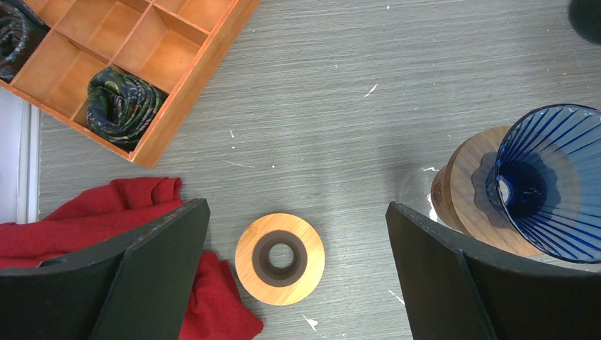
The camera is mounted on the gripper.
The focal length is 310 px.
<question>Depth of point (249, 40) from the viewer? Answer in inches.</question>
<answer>16.0</answer>
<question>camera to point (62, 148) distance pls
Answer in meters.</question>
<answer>0.384</answer>
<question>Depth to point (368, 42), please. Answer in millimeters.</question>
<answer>406</answer>
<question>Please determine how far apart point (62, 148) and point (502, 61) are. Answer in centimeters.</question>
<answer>58.2</answer>
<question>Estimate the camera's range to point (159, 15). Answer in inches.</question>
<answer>14.9</answer>
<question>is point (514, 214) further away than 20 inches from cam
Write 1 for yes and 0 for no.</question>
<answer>0</answer>
